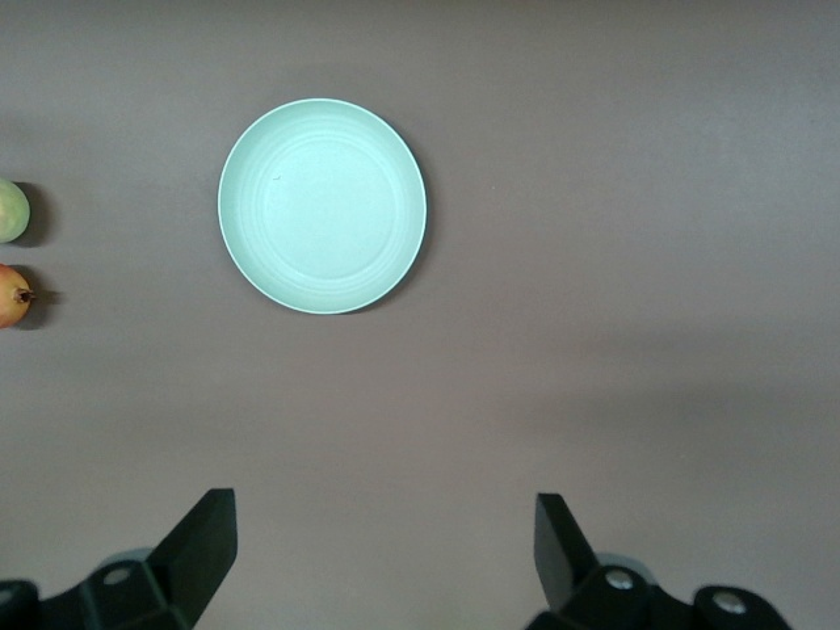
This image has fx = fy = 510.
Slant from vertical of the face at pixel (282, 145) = 77°
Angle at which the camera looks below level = 80°
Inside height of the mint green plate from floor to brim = 1.6 centimeters
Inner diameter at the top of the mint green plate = 20.6 centimeters
